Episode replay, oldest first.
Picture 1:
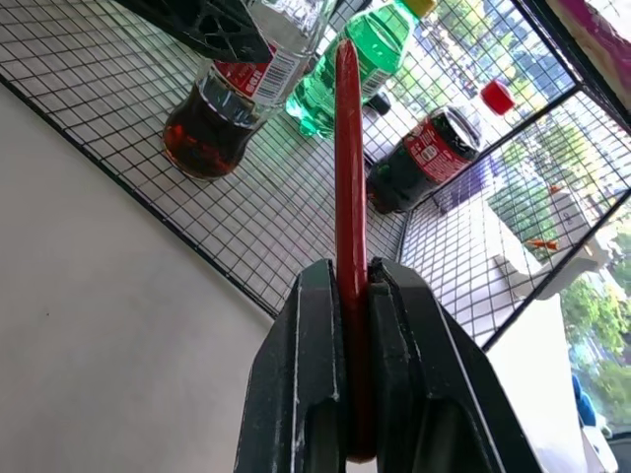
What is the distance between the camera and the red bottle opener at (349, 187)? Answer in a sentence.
It's 9.0 centimeters away.
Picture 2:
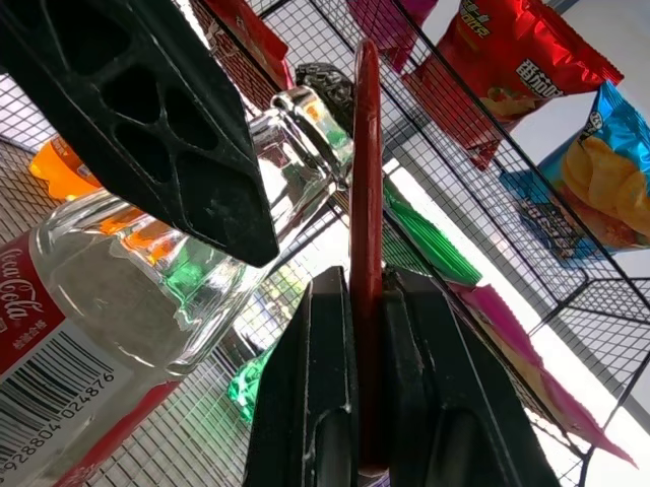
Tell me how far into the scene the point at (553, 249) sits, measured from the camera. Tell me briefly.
Around 43.3 centimeters.
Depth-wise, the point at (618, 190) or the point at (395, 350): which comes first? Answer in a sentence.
The closer one is the point at (395, 350).
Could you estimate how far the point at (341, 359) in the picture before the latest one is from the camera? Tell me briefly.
Depth: 6.3 centimeters.
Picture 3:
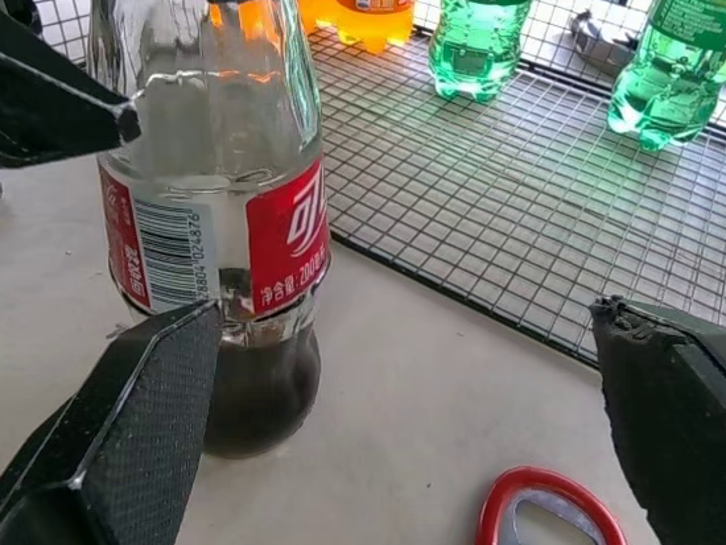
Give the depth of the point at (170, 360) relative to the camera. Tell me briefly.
7.6 centimeters or so.
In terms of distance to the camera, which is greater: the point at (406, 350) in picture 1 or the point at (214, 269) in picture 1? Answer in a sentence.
The point at (214, 269) in picture 1 is more distant.
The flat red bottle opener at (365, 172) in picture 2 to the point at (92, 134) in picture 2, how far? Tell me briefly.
Looks like 5.2 centimeters.
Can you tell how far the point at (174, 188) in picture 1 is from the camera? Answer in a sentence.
The point at (174, 188) in picture 1 sits about 25.4 centimeters away.
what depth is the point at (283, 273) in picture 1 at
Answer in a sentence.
I'd say 27.2 centimeters.
